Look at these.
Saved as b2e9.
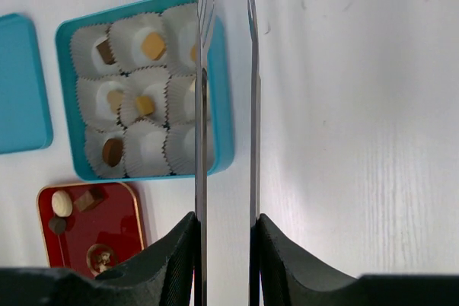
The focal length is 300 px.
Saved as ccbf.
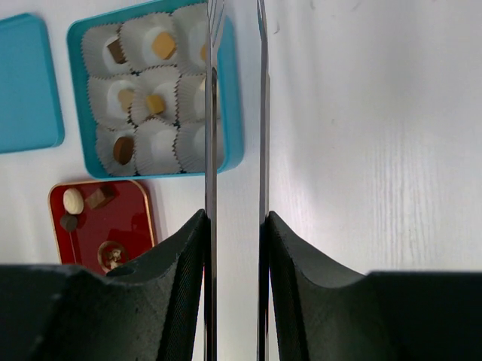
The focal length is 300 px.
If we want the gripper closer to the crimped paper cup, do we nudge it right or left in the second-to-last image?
left
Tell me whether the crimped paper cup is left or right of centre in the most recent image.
left
